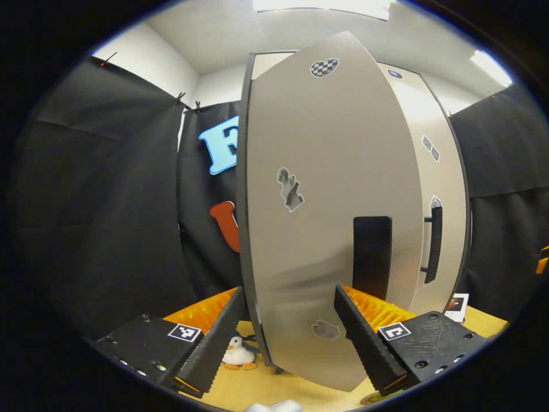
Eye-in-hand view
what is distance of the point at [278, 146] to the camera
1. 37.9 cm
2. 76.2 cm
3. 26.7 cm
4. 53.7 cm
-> 3.
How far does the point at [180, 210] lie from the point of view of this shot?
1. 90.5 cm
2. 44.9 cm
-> 1.
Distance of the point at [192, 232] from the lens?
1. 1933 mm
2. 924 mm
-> 2.
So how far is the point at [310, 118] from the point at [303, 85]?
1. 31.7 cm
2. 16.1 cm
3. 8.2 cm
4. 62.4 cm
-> 3.
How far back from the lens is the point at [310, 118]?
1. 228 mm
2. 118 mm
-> 1.
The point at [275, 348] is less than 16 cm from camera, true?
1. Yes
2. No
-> 2.
